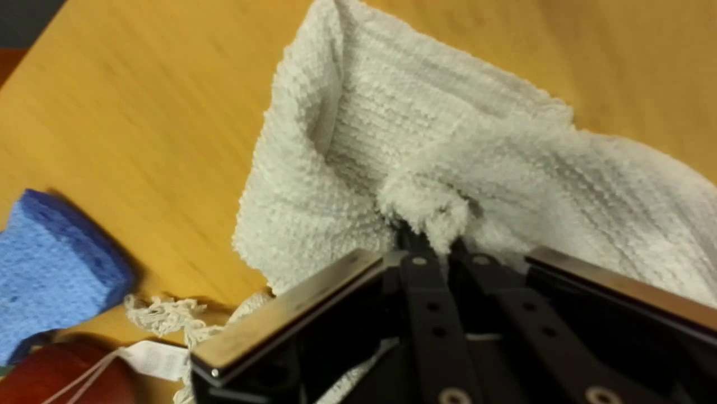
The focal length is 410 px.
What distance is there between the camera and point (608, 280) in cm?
10.7

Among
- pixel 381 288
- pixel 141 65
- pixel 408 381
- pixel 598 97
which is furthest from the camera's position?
pixel 141 65

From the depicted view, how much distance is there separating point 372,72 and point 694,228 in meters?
0.120

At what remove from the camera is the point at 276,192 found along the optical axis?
0.514 feet

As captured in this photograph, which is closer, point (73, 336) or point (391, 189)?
point (391, 189)

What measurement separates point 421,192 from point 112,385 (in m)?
0.229

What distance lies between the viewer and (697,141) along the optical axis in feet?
0.468

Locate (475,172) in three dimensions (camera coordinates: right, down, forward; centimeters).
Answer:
(4.1, -1.1, 14.5)

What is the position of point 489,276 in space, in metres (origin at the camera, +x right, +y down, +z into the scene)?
(0.036, 0.020, 0.114)

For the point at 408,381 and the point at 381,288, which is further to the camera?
the point at 381,288

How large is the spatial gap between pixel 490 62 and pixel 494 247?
0.064 meters

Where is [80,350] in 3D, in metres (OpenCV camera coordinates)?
(-0.167, 0.088, 0.246)

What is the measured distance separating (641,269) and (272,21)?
0.511 feet

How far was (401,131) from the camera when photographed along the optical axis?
0.496ft

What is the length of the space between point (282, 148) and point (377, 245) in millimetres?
51

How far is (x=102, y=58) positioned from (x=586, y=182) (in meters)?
0.188

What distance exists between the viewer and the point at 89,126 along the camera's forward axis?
0.181m

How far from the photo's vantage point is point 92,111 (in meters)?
0.176

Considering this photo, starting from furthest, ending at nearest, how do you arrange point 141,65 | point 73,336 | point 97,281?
point 73,336, point 97,281, point 141,65

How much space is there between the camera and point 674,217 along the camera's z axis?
0.452 feet

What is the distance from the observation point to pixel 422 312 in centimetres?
9.3

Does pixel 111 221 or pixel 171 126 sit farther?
pixel 111 221

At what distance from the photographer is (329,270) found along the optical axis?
119mm
